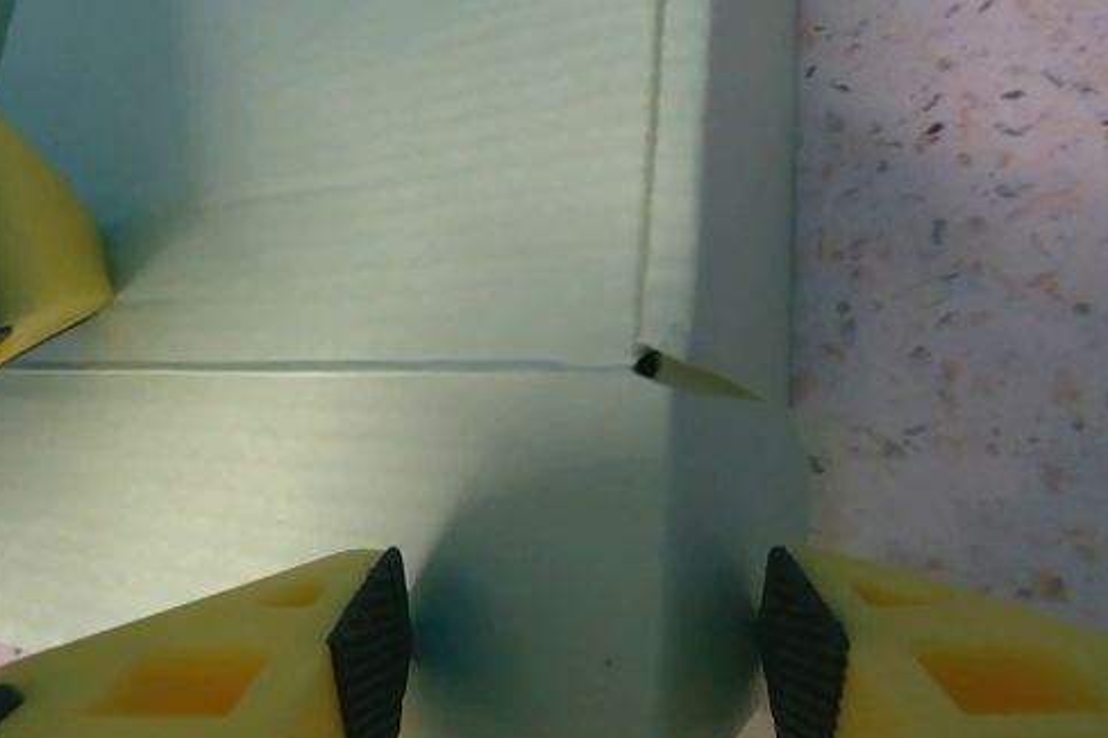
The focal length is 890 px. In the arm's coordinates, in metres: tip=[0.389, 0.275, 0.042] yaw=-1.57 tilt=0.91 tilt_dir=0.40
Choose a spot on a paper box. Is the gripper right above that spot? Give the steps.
Paper box: pixel (398, 51)
Going straight down, the gripper lands at: (584, 593)
Offset right in the image ≈ -0.020 m
Offset up in the image ≈ 0.066 m
Image right, in the arm's axes = (cos(yaw), sin(yaw)) = (cos(-1.57), sin(-1.57)) = (0.001, -1.000)
Image up, in the arm's axes = (-sin(yaw), cos(yaw)) = (1.000, 0.001)
Move = offset right × image right + offset up × image up = -0.020 × (0.001, -1.000) + 0.066 × (1.000, 0.001) = (0.066, 0.020) m
Target = tip + move = (0.389, 0.275) + (0.066, 0.020) = (0.455, 0.295) m
Length of the move = √(0.066² + 0.020²) = 0.069 m
Lined up (within 0.02 m)? 0.069 ≥ 0.02, so no
